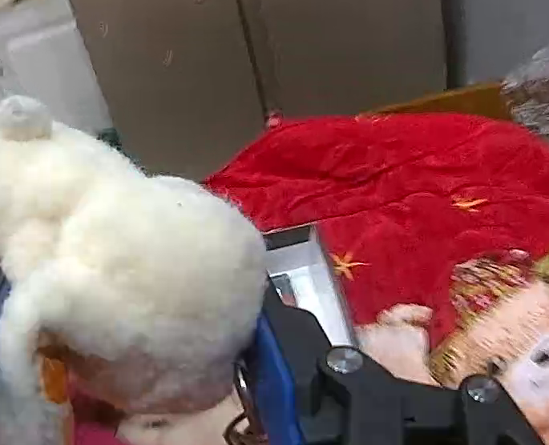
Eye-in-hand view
Question: Which of the two, pixel <392, 326> or pixel <212, 162>, is further from the camera?
(a) pixel <212, 162>
(b) pixel <392, 326>
Answer: a

Question: Say the depth of pixel <197, 63>.
(a) 29 cm
(b) 57 cm
(c) 114 cm
(d) 225 cm
Answer: c

Question: Which of pixel <90, 22> or pixel <353, 109> is the shorter distance from the camera?
(a) pixel <90, 22>
(b) pixel <353, 109>
Answer: a

Question: how far between pixel <212, 162> and pixel <506, 2>
(a) 85 cm
(b) 52 cm
(c) 230 cm
(d) 140 cm
Answer: a

Question: Who's closer to the camera, pixel <417, 407> or pixel <506, 2>?
(a) pixel <506, 2>
(b) pixel <417, 407>
Answer: b

